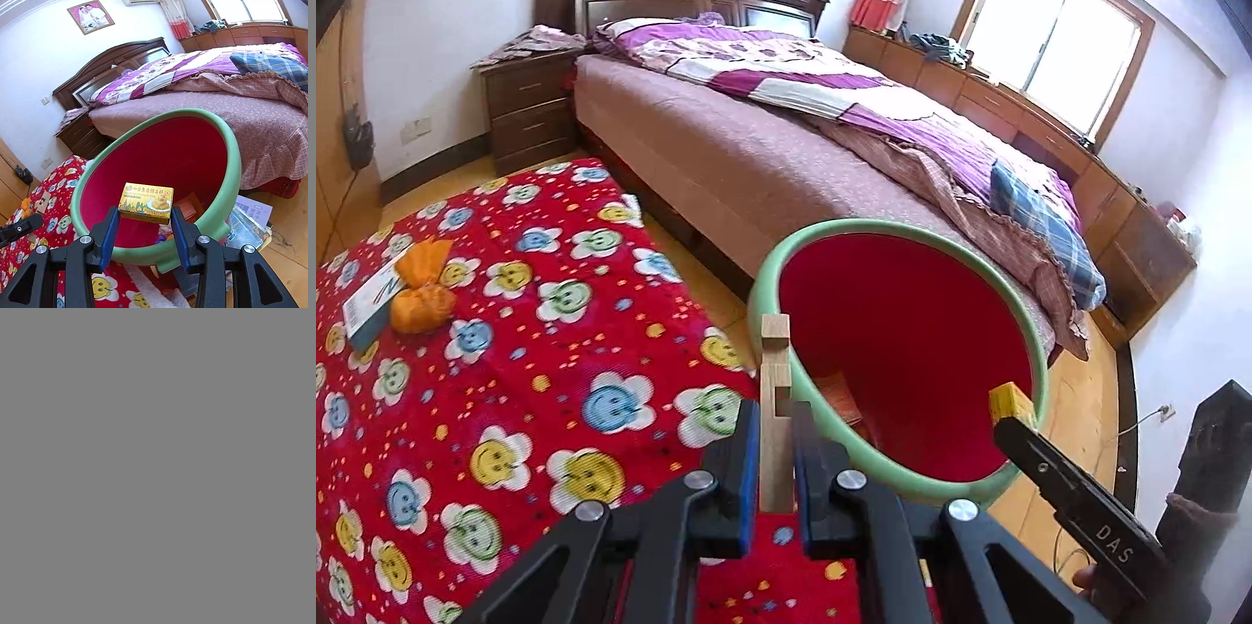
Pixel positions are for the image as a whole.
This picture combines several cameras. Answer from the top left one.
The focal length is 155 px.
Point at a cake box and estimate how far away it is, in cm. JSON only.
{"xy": [146, 203], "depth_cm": 11.5}
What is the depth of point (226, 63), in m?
0.626
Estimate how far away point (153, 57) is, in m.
2.042
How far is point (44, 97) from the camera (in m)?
1.476
